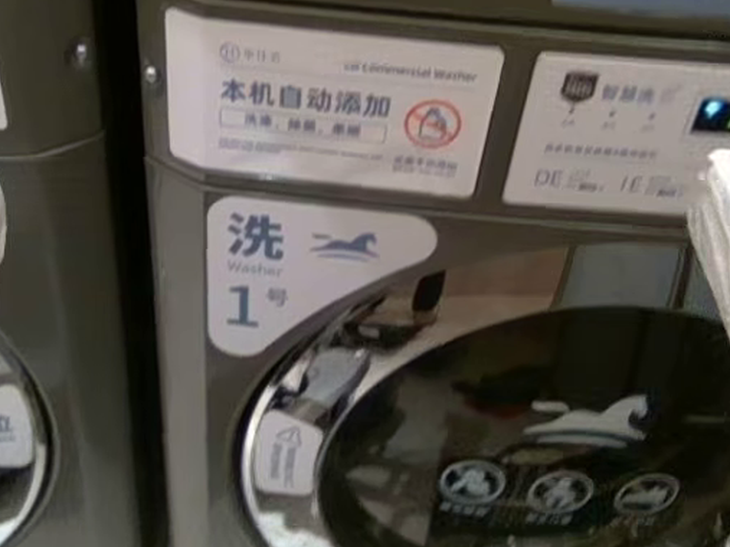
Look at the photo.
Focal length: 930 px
### What is the distance between the camera and the spot at pixel column 117, row 182 (centimeters)? Round it. Leave out the unit.
65

### What is the distance between the camera and the spot at pixel column 297, row 531 (centimeters)? Round it. Leave out the unit.
84

### What is the distance between the camera and the spot at pixel column 215, row 438 (centimeters)? Round it. Leave out the unit.
77

### What is the distance between the camera and the spot at pixel column 498, row 333 (centimeters)? Round it. Leave out the unit.
69

